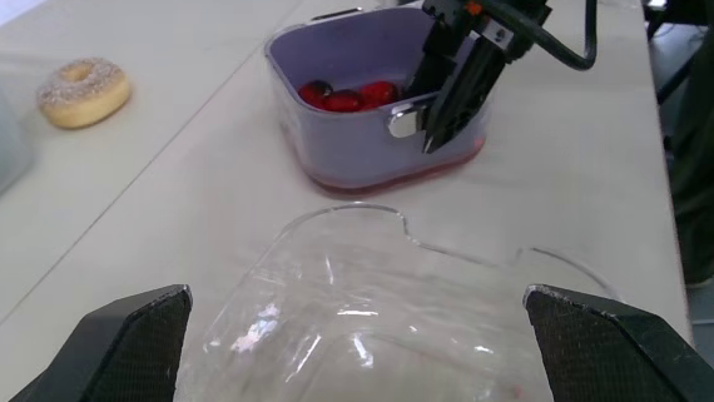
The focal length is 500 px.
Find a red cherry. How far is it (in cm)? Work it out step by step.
Position in the image: (345, 100)
Opposite edges: (323, 101), (363, 101)
Span in pixels = 363 - 323 = 40 px
True span ≈ 3.2 cm
Depth = focal length · true span / span in pixels = 500 · 3.2 / 40 = 40.0 cm
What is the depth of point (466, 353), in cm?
26.1
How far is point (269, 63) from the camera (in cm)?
34.3
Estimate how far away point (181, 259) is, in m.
0.329
